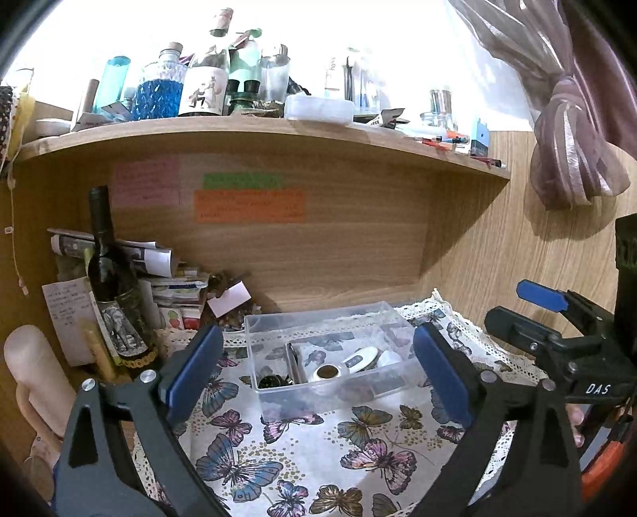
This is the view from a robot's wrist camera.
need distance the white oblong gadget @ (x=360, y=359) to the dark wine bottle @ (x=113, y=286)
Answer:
Approx. 0.367 m.
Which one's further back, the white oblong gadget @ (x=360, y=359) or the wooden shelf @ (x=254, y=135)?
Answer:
The white oblong gadget.
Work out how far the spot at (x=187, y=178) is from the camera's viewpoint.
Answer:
Approx. 0.369 m.
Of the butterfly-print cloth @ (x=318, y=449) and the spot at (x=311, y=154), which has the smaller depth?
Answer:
The butterfly-print cloth @ (x=318, y=449).
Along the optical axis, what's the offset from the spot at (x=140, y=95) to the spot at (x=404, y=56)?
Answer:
Approx. 0.252 m.
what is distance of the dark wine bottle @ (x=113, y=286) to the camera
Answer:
Approx. 0.214 m.
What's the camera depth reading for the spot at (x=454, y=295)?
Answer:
Approx. 0.487 m.
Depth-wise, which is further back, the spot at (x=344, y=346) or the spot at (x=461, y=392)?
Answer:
The spot at (x=344, y=346).
